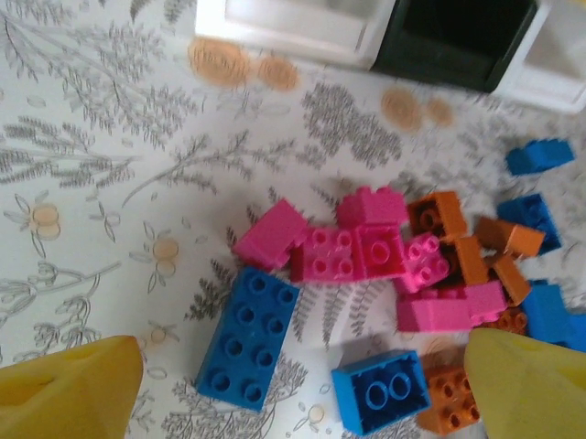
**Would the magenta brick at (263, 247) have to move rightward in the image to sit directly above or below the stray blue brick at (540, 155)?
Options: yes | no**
yes

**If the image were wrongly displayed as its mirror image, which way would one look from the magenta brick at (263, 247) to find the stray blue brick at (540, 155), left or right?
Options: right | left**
left

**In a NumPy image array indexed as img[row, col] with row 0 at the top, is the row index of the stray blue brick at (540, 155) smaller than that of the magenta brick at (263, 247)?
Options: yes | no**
yes

